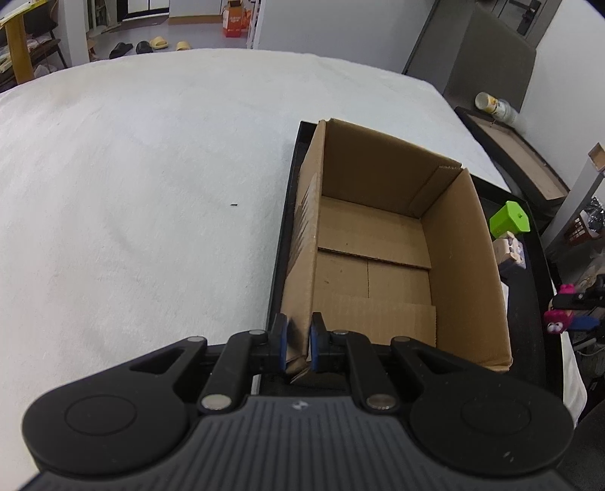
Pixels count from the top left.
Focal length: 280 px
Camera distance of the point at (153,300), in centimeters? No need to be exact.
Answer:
The point at (153,300) sits about 22 cm away.
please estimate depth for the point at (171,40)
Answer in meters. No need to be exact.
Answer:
About 1.51 m.
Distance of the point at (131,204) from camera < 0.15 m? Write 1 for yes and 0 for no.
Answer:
0
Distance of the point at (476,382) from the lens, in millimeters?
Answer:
Somewhere near 60 mm.
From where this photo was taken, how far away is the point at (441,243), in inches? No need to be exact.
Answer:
Around 10 in.
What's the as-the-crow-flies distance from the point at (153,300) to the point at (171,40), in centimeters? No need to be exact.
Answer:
Roughly 226 cm in a straight line.
